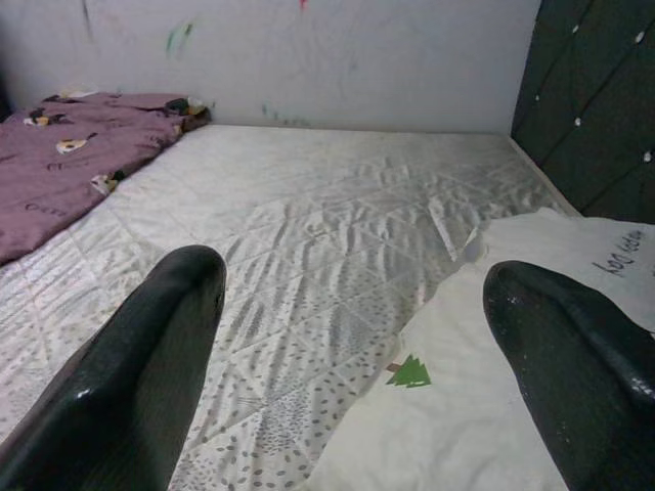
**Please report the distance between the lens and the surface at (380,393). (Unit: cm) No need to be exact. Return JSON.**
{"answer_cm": 39}

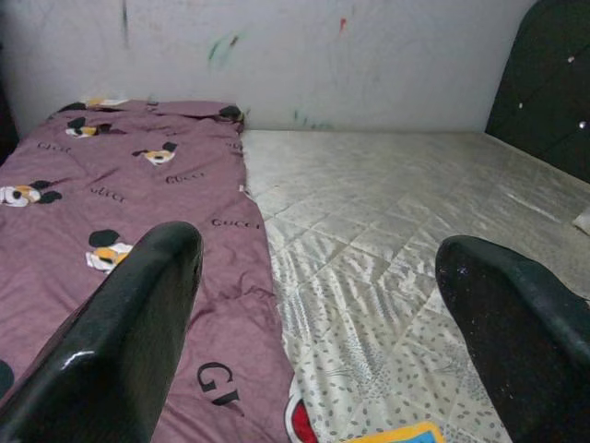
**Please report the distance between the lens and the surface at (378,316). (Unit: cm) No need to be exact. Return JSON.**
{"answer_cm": 60}

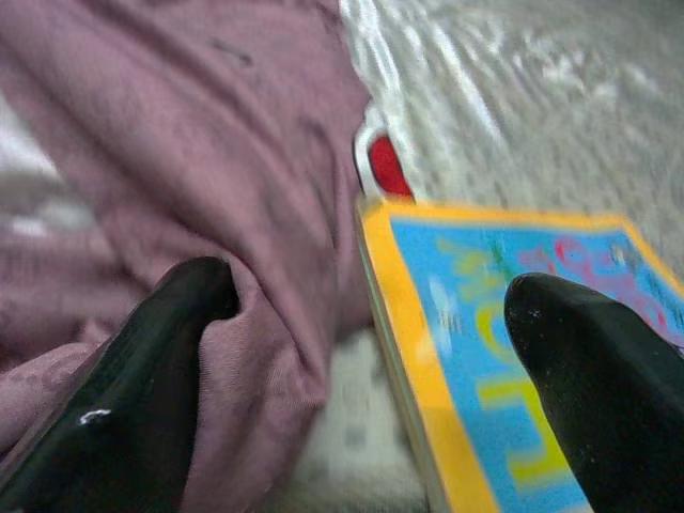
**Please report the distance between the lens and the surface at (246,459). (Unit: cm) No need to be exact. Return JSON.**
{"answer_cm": 9}

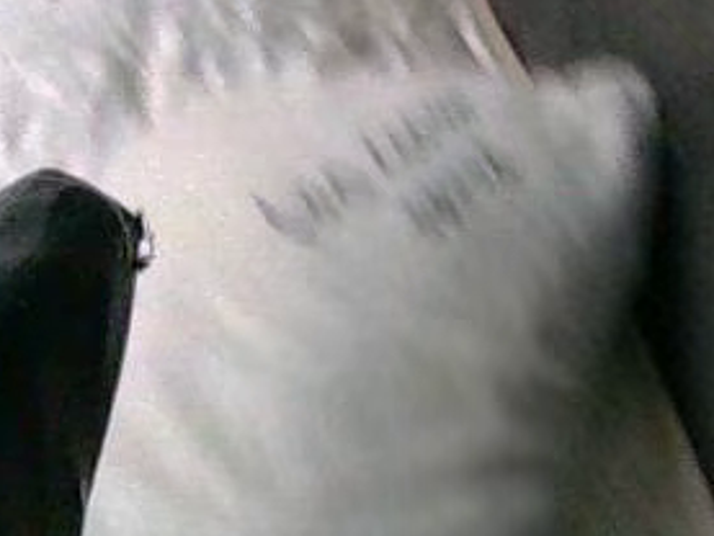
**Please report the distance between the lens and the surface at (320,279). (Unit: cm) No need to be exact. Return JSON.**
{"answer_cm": 44}

